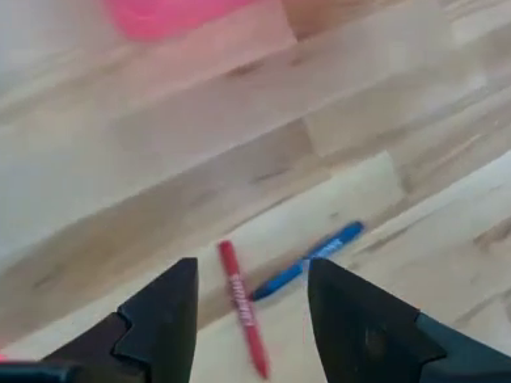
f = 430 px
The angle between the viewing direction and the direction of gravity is 20 deg.
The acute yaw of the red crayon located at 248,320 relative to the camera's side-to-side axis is 72 deg.
